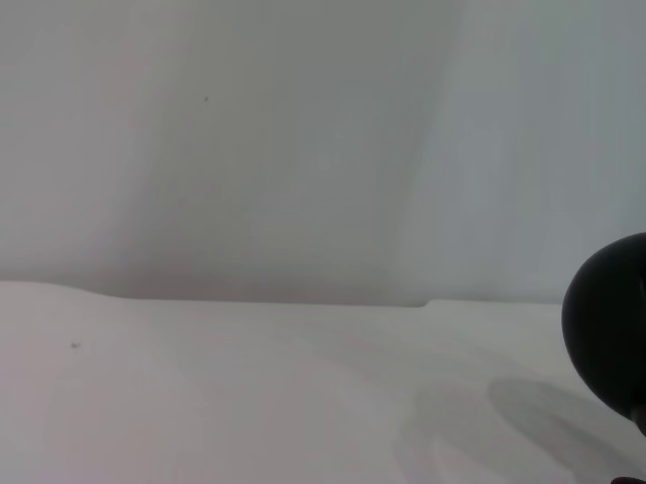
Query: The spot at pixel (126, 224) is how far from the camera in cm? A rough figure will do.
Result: 47
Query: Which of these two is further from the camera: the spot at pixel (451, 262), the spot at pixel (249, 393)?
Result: spot at pixel (451, 262)
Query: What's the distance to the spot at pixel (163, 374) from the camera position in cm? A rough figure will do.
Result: 35
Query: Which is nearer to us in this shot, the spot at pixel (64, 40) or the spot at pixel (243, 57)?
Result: spot at pixel (64, 40)
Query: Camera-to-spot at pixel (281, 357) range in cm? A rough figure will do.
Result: 42
